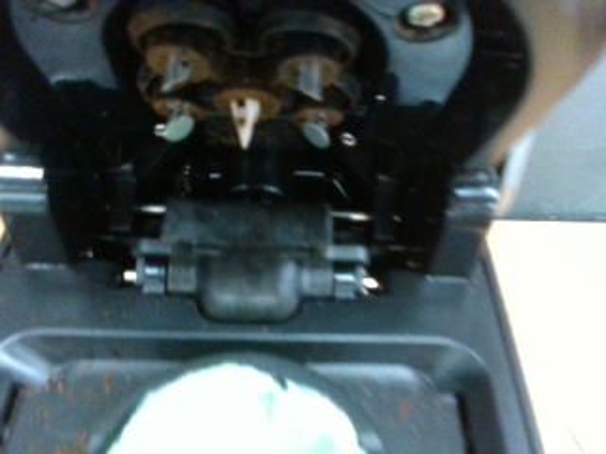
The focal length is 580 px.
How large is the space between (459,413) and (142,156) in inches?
3.77

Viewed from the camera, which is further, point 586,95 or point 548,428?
point 586,95

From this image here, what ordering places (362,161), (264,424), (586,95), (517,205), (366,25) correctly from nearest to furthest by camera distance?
(366,25) → (264,424) → (362,161) → (586,95) → (517,205)

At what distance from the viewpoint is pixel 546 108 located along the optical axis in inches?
3.49

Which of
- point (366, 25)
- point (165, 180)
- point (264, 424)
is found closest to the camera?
point (366, 25)

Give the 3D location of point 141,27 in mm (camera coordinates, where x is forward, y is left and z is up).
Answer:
(78, 23, 26)

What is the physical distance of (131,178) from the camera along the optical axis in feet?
0.468

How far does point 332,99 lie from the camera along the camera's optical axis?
9.5 centimetres

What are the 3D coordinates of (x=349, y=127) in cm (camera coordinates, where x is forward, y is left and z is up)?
(11.6, -0.7, 2.0)

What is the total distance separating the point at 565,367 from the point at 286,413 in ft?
1.259

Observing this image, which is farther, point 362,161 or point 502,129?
point 362,161

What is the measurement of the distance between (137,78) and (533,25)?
0.060 m

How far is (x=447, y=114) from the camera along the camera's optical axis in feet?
0.336

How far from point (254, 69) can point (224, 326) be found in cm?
6.2

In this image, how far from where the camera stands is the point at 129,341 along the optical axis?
0.410 feet

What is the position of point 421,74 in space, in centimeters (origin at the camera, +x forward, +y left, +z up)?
(9.3, -1.7, 2.4)

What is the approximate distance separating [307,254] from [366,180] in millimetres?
28

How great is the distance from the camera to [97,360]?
5.06 inches

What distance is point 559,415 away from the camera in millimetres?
412

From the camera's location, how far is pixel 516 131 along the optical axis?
3.78 inches

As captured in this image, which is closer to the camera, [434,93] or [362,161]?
[434,93]

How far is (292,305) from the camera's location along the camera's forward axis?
5.12 inches
